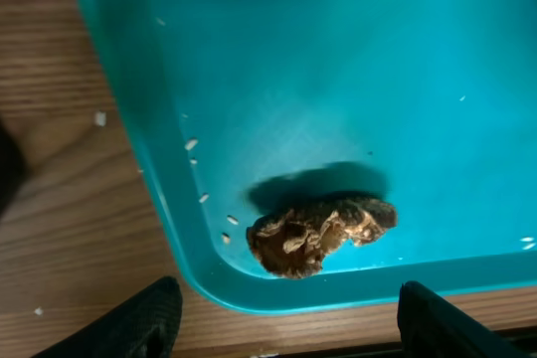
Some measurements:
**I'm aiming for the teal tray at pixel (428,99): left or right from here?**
right

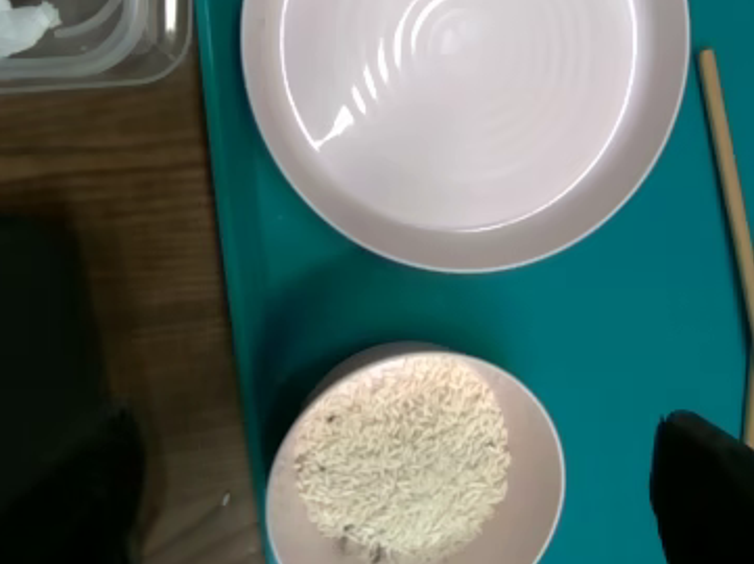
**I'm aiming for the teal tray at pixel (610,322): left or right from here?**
right

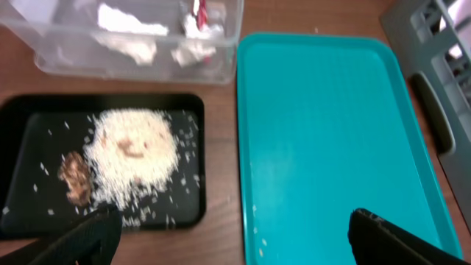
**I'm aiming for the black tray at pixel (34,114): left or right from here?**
left

